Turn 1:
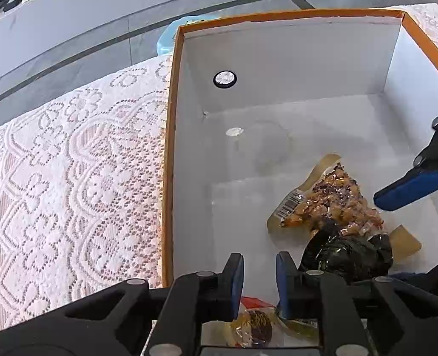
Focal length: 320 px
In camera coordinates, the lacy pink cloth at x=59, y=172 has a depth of 34.5 centimetres.
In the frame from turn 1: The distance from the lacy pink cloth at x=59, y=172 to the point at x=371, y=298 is 35.5 centimetres.
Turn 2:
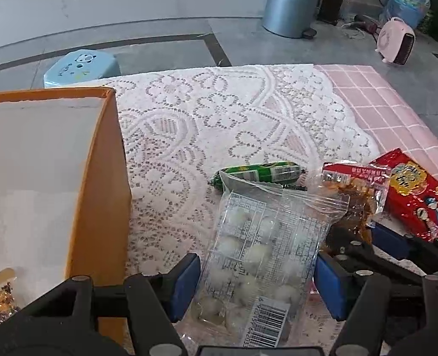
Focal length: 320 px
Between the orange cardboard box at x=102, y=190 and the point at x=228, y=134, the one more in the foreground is the orange cardboard box at x=102, y=190.
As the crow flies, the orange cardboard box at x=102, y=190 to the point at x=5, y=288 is 12.1 centimetres.
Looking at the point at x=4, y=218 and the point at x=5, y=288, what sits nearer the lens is the point at x=5, y=288.
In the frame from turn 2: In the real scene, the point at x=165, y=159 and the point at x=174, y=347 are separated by 26.3 centimetres, point to point.
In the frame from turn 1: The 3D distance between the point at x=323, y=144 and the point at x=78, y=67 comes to 125.5 centimetres.
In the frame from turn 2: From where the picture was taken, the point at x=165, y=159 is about 31.6 centimetres away.
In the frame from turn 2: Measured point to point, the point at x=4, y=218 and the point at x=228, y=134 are 25.2 centimetres apart.
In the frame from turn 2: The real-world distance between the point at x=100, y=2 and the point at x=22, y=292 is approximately 144.5 centimetres.
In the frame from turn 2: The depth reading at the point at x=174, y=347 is 6.3 centimetres.
